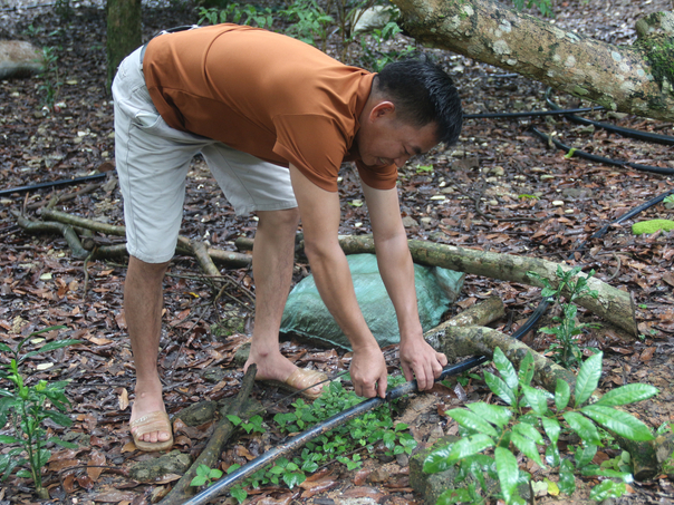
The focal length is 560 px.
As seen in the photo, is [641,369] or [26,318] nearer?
[641,369]

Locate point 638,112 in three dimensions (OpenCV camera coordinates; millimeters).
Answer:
(1658, -773, 3094)

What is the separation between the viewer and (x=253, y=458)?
2.12 metres

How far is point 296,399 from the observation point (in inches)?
100

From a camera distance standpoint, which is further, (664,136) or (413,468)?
(664,136)

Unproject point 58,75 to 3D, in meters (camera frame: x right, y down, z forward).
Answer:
(-3.76, -2.40, 7.56)

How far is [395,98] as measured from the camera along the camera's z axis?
1829 mm

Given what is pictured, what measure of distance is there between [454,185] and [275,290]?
2514 millimetres

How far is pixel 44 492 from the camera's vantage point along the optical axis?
2019 mm

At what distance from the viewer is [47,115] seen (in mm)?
6678

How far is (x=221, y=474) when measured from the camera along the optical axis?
1909mm

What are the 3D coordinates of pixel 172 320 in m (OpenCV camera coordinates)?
(-0.97, 0.40, 3.29)

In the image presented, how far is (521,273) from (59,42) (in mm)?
8583

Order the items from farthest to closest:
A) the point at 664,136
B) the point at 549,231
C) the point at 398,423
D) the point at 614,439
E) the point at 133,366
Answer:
the point at 664,136 > the point at 549,231 > the point at 133,366 > the point at 398,423 > the point at 614,439

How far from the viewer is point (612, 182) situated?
4.36 m

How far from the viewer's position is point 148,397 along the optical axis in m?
2.42

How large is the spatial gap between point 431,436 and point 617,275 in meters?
1.52

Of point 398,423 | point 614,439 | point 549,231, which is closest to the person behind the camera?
point 614,439

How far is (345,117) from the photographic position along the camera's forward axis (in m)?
1.79

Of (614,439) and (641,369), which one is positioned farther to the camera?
(641,369)

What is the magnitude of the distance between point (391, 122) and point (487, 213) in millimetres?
2450

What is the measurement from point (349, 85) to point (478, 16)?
6.46 feet

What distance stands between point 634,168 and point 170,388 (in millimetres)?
3914
